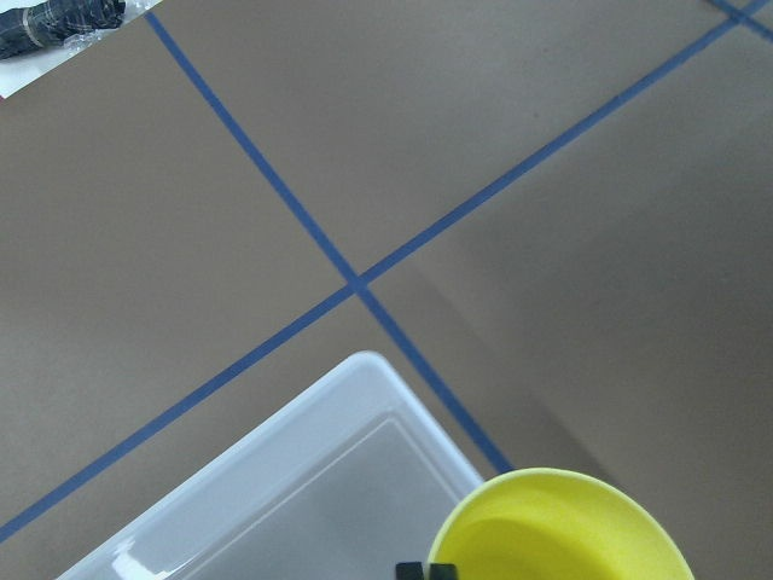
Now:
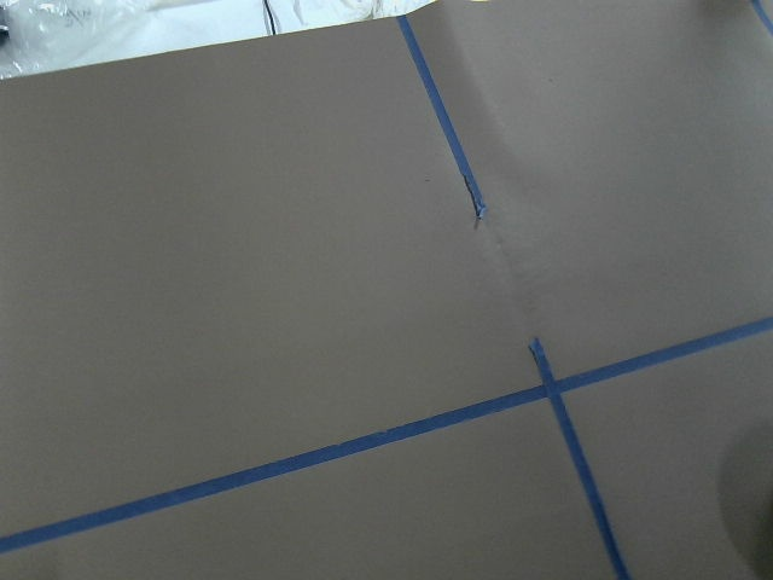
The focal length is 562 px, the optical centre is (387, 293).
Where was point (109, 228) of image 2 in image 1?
[300, 67]
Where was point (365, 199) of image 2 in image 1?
out of view
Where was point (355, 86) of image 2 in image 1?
out of view
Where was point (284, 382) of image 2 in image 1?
[501, 108]
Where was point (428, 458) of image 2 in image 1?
[650, 111]
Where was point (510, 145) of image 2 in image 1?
out of view
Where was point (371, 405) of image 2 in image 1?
[581, 96]
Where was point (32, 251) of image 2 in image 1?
[250, 104]
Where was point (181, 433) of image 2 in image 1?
[439, 170]
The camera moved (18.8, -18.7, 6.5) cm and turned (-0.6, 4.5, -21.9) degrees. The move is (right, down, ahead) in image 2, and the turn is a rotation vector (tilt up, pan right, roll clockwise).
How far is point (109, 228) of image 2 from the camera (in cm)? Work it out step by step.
Match in image 1: (300, 67)
Lens distortion: small
With the camera's turn undone = (300, 67) rotated by (0.6, -4.5, 21.9) degrees = (348, 33)
Shift in x = 348 - 109 = 239 px
Pixels from centre = 348 - 387 = -39 px
Depth = (focal length · move right - pixels from centre · move ahead) / shift = (562 · 18.8 - (-39) · 6.5) / 239 = (10565.6 - (-253.5)) / 239 = 10819.1 / 239 = 45.3 cm
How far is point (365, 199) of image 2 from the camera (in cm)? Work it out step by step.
Match in image 1: out of view, so can't triangulate
Depth by eye ≈ 48.3 cm
